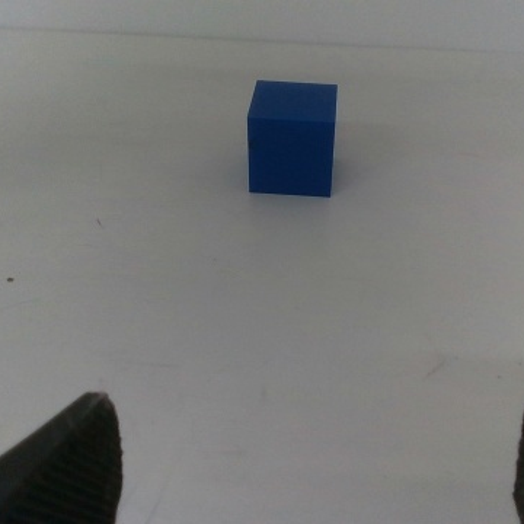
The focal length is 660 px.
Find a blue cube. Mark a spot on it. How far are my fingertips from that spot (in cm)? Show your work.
Where the fingertips would meet: at (325, 436), depth ≈ 11.9 cm
Blue cube: at (294, 137), depth ≈ 38.4 cm
Ahead = object depth − fingertip depth = 38.4 − 11.9 = 26.5 cm
Right of the fingertips ≈ -0.3 cm
Down from the fingertips ≈ -10.3 cm
Total distance = √(ahead² + right² + down²) = √(26.5² + (-0.3)² + (-10.3)²) = 28.4 cm
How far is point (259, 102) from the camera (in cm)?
39.8
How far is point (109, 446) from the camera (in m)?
0.109
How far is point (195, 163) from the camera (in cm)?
44.6
